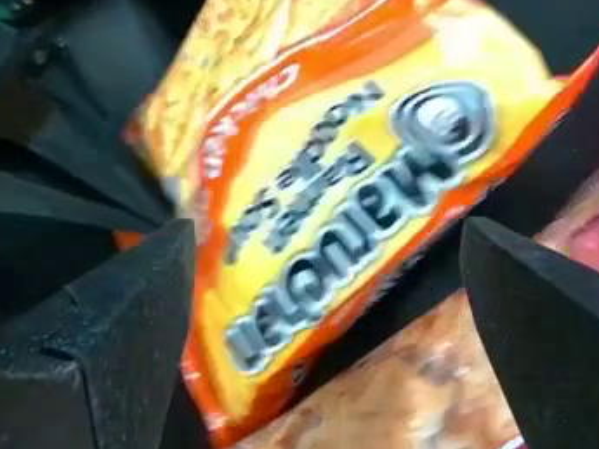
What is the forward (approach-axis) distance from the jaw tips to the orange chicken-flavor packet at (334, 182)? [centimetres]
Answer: about 4.0 centimetres
